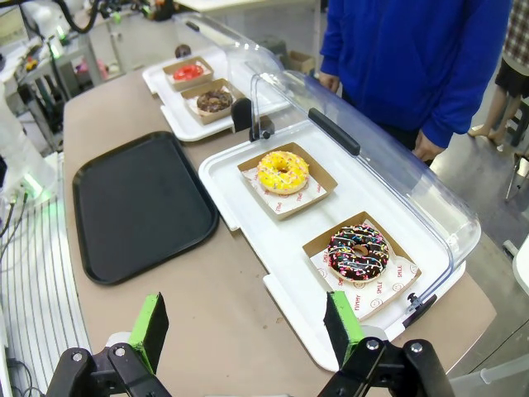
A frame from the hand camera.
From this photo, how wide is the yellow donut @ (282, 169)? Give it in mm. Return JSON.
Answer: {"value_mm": 91}
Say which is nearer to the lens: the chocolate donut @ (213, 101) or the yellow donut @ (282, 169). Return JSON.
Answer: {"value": "yellow donut"}
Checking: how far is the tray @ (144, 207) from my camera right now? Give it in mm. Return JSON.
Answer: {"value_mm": 545}
